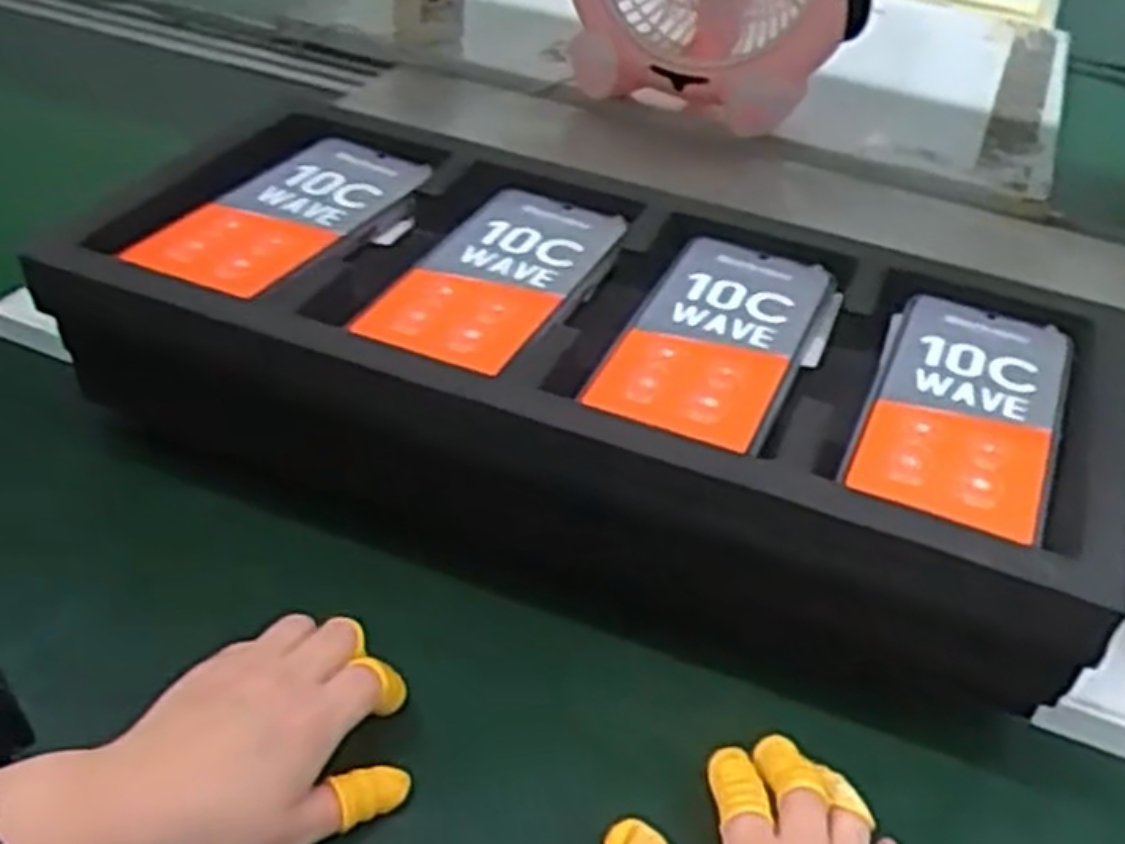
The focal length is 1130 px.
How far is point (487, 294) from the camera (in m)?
0.555
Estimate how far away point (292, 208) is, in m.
0.575
